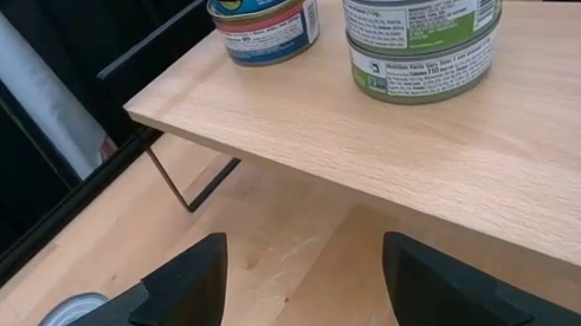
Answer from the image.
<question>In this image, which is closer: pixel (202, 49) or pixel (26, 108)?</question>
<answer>Pixel (202, 49).</answer>
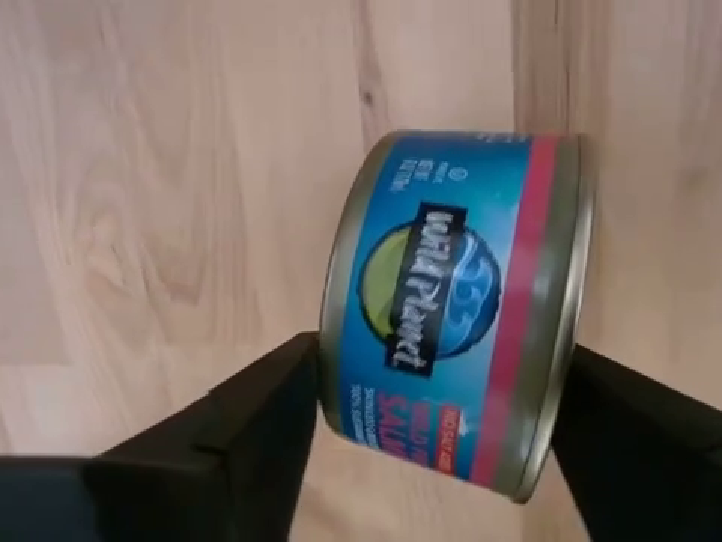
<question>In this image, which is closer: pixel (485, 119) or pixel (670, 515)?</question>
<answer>Pixel (670, 515).</answer>
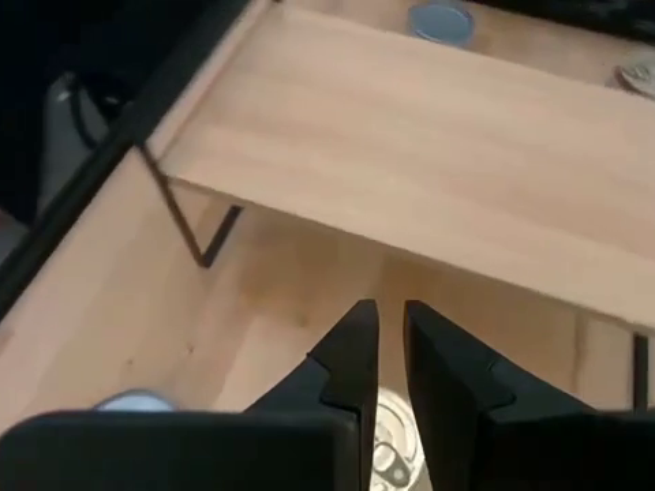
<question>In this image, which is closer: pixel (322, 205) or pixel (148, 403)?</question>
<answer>Pixel (322, 205).</answer>
